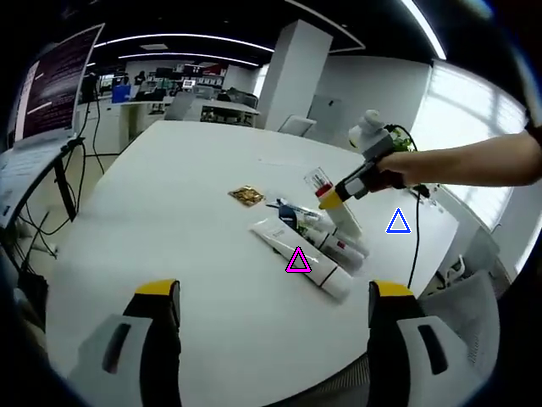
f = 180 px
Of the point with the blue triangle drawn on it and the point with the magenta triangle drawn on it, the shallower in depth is the point with the magenta triangle drawn on it.
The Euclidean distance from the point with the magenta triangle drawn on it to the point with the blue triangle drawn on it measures 501 mm.
